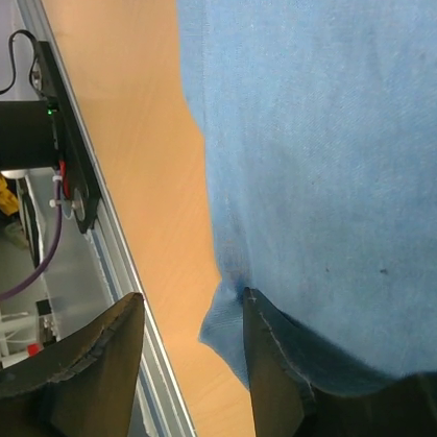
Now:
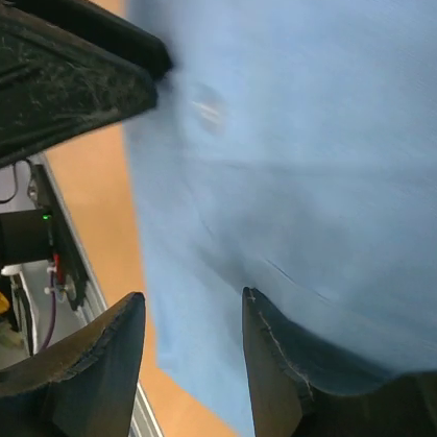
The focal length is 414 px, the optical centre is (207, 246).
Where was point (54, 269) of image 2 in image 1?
[60, 178]
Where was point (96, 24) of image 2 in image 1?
out of view
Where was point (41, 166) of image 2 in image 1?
[47, 44]
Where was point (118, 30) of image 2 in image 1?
out of view
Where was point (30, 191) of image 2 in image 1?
[33, 77]
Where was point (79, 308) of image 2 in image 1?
[89, 231]
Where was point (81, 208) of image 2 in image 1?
[94, 99]
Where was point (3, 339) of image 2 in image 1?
[15, 240]
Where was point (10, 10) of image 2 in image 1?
out of view
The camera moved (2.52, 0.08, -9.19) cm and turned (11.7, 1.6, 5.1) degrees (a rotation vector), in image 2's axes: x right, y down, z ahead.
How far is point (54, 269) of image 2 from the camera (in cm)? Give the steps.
Match in image 1: (60, 178)
Lens distortion: small
With the camera's turn undone = (60, 178) rotated by (-11.7, -1.6, -5.1) degrees = (47, 277)
Shift in y = 277 - 269 = 8 px, too small to triangulate
Depth ≈ 54.3 cm
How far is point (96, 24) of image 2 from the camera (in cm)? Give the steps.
Match in image 1: out of view, so can't triangulate
Depth ≈ 13.8 cm
